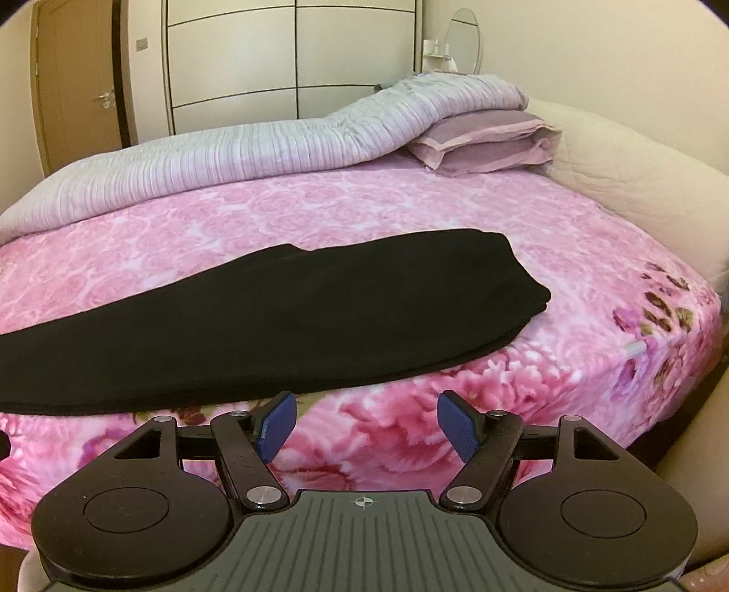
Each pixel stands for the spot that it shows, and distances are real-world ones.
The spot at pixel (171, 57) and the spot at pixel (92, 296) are 212.2 cm apart.
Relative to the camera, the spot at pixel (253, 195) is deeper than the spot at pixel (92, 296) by 33.3 cm.
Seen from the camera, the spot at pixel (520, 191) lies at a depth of 81.8 cm.
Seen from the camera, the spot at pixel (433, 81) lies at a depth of 95.1 cm.
